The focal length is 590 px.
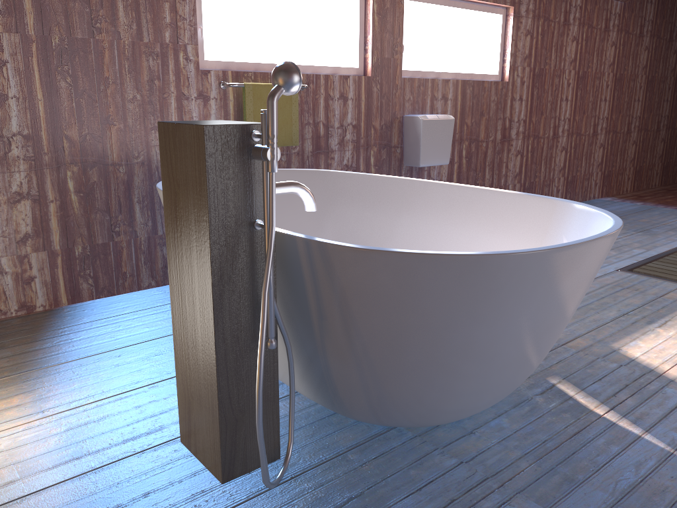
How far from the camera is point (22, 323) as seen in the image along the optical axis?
2726 mm

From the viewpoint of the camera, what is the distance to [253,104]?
331 centimetres

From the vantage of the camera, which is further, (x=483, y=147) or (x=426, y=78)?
(x=483, y=147)

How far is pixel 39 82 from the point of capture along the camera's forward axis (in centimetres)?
270

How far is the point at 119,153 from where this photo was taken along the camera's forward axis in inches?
118

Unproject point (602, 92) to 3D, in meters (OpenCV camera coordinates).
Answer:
(2.66, -1.63, 5.91)

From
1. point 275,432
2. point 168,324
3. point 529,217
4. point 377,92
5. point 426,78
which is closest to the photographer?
point 275,432

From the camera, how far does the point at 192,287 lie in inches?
60.7

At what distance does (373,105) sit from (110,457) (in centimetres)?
295

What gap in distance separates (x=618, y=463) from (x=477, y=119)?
138 inches

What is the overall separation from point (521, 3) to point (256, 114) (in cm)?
275

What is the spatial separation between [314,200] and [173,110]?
1.71 metres

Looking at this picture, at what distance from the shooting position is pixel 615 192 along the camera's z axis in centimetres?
652

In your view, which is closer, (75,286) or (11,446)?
(11,446)

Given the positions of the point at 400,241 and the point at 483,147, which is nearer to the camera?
the point at 400,241

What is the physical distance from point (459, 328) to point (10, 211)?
2235 mm

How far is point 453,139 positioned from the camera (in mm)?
4603

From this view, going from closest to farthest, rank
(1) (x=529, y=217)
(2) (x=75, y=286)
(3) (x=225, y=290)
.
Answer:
(3) (x=225, y=290) < (1) (x=529, y=217) < (2) (x=75, y=286)

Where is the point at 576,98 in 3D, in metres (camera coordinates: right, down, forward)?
(2.28, -1.49, 5.62)

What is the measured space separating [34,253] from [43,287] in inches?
7.1

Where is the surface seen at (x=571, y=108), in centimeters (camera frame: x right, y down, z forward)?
(222, -139, 560)

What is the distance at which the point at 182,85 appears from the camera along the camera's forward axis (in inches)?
123

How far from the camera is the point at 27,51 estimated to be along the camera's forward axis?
265cm
